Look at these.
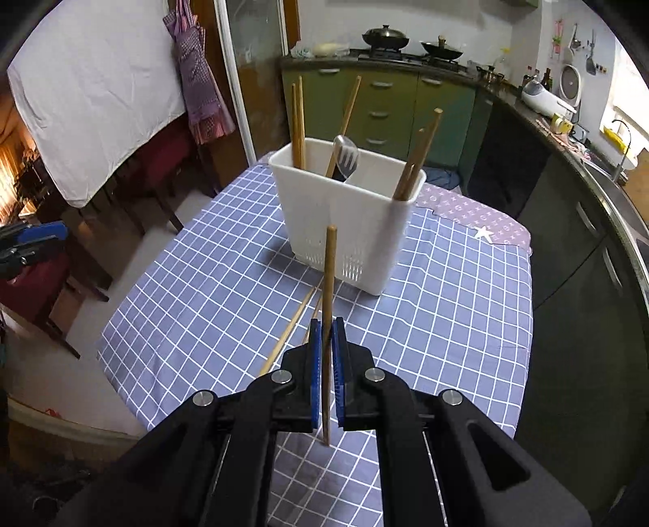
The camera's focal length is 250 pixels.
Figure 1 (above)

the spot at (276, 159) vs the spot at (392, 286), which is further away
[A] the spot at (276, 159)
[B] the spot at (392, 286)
[B]
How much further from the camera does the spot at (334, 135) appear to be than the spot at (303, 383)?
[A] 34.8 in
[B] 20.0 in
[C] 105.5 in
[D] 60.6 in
[D]
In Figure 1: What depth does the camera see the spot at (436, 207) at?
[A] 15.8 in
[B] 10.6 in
[A]
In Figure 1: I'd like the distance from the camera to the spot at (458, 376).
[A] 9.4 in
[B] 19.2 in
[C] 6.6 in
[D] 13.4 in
[A]
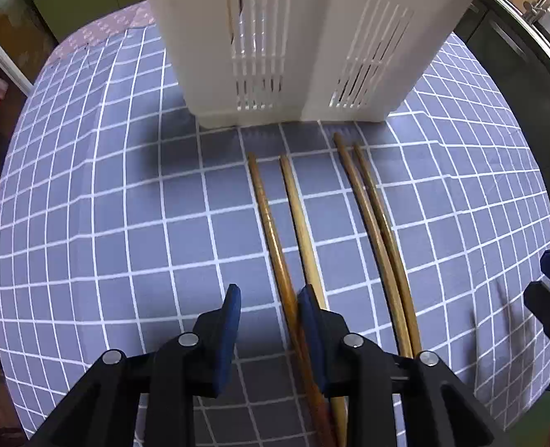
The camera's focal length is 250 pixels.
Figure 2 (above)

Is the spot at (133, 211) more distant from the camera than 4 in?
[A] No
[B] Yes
[B]
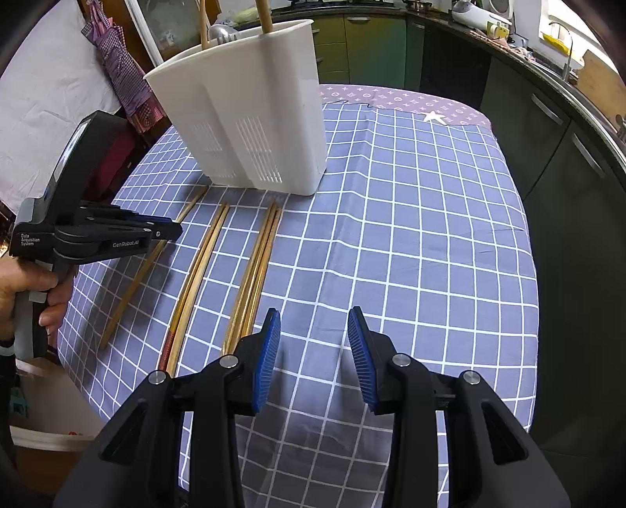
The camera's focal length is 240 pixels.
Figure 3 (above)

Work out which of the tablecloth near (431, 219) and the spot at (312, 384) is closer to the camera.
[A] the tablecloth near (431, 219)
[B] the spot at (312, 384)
[B]
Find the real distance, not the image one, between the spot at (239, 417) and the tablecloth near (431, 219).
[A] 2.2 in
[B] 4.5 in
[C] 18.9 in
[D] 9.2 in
[D]
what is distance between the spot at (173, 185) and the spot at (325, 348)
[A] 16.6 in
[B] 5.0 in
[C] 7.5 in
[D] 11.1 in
[D]
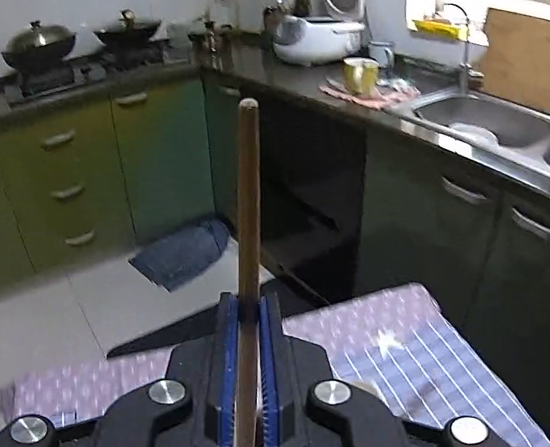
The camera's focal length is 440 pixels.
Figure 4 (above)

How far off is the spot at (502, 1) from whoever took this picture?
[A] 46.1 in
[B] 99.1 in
[A]
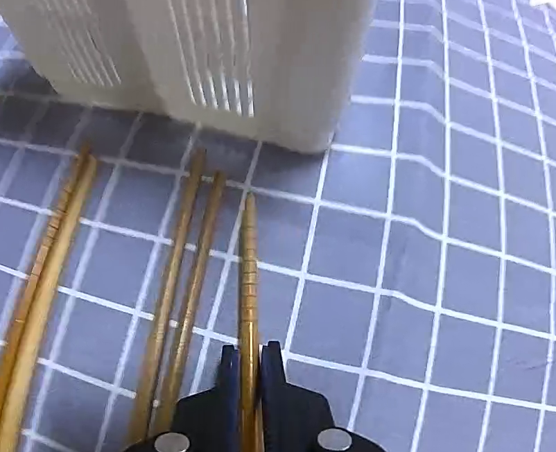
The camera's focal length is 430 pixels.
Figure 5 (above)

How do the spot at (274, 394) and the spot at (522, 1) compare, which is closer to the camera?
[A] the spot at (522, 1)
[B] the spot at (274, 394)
[B]
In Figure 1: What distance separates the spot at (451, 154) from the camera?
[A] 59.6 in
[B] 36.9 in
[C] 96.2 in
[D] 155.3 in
[A]
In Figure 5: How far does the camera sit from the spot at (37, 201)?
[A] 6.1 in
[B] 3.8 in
[A]
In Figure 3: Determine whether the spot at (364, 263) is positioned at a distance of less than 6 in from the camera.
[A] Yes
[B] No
[B]
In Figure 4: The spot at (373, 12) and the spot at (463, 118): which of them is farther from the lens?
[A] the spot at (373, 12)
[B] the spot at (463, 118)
[A]
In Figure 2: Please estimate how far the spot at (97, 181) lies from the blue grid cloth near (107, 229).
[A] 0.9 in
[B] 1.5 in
[B]
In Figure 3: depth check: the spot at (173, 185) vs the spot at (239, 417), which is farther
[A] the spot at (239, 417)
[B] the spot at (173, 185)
[B]
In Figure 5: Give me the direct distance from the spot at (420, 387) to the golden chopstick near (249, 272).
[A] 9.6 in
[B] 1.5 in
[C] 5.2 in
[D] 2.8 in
[D]
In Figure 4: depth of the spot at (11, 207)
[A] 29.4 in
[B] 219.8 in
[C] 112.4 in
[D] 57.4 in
[D]
